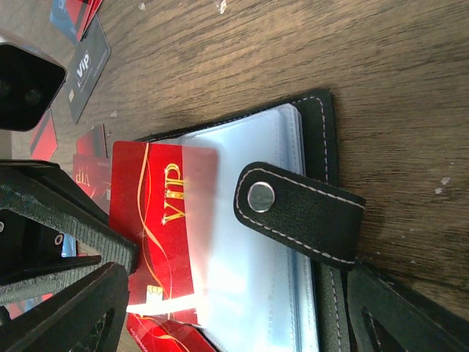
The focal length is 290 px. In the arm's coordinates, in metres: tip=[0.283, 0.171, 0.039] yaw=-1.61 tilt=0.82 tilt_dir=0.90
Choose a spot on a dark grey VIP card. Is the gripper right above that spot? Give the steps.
Dark grey VIP card: at (91, 55)
Spot straight below the gripper: (265, 268)
Offset right in the picture ≈ -0.178 m
Offset up in the picture ≈ 0.134 m
Picture right, in the arm's axes = (cos(yaw), sin(yaw)) = (cos(-1.61), sin(-1.61)) = (-0.039, -0.999)
Picture up, in the arm's axes = (-sin(yaw), cos(yaw)) = (0.999, -0.039)
Move = offset right * picture right + offset up * picture up = -0.178 * (-0.039, -0.999) + 0.134 * (0.999, -0.039) = (0.141, 0.173) m
New position = tip + move = (0.283, 0.171) + (0.141, 0.173) = (0.424, 0.344) m
Length of the move = sqrt(0.141^2 + 0.173^2) = 0.223 m
Lined up (within 0.02 m)? 0.223 >= 0.02, so no
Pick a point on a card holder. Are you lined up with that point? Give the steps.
Card holder: at (315, 106)
Spot straight below the gripper: (265, 268)
Offset right in the picture ≈ 0.016 m
Offset up in the picture ≈ 0.060 m
Picture right, in the arm's axes = (cos(yaw), sin(yaw)) = (cos(-1.61), sin(-1.61)) = (-0.039, -0.999)
Picture up, in the arm's axes = (-sin(yaw), cos(yaw)) = (0.999, -0.039)
Move = offset right * picture right + offset up * picture up = 0.016 * (-0.039, -0.999) + 0.060 * (0.999, -0.039) = (0.059, -0.018) m
New position = tip + move = (0.283, 0.171) + (0.059, -0.018) = (0.342, 0.153) m
Length of the move = sqrt(0.059^2 + (-0.018)^2) = 0.062 m
Lined up (within 0.02 m)? 0.062 >= 0.02, so no
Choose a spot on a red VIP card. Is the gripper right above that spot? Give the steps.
Red VIP card: at (42, 146)
Spot straight below the gripper: (265, 268)
Offset right in the picture ≈ -0.314 m
Offset up in the picture ≈ 0.070 m
Picture right, in the arm's axes = (cos(yaw), sin(yaw)) = (cos(-1.61), sin(-1.61)) = (-0.039, -0.999)
Picture up, in the arm's axes = (-sin(yaw), cos(yaw)) = (0.999, -0.039)
Move = offset right * picture right + offset up * picture up = -0.314 * (-0.039, -0.999) + 0.070 * (0.999, -0.039) = (0.082, 0.311) m
New position = tip + move = (0.283, 0.171) + (0.082, 0.311) = (0.365, 0.482) m
Length of the move = sqrt(0.082^2 + 0.311^2) = 0.322 m
Lined up (within 0.02 m)? 0.322 >= 0.02, so no
